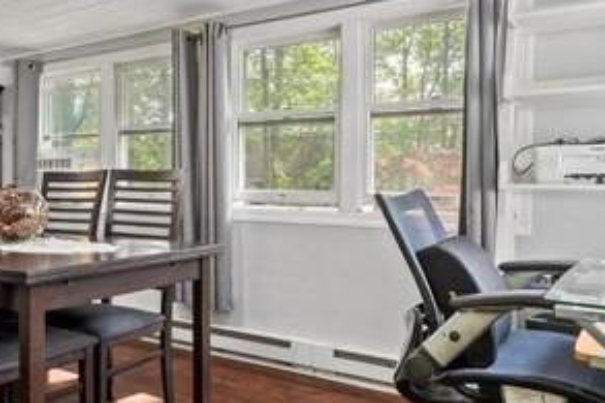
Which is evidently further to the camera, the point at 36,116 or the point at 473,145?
the point at 36,116

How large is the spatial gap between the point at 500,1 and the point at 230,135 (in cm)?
161

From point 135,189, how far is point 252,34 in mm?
1219

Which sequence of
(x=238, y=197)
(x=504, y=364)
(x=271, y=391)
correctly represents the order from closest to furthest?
(x=504, y=364) → (x=271, y=391) → (x=238, y=197)

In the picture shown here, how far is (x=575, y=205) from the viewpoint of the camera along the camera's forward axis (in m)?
2.61

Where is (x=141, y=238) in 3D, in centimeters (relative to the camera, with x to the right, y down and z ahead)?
(-78, 18, 280)

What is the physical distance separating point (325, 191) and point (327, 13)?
37.7 inches

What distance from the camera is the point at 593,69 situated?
2591mm

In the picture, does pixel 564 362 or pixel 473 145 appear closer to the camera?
pixel 564 362

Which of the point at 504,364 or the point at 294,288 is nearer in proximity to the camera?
the point at 504,364

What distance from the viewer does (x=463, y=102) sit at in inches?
110

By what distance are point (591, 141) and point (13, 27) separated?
339cm

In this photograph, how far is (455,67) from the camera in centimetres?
300

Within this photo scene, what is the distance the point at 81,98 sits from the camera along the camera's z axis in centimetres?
429

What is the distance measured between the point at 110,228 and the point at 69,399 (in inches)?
32.3

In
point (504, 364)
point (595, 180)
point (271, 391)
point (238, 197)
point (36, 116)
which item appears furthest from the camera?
point (36, 116)

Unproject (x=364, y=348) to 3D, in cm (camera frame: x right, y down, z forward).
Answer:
(30, 75, 314)

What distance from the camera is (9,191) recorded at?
7.50 feet

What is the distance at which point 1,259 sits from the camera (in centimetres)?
186

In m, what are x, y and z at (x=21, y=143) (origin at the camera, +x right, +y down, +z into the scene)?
(-2.09, -0.43, 4.19)

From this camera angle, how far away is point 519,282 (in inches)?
97.3

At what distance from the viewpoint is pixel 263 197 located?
138 inches

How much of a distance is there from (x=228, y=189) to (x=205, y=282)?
115 cm
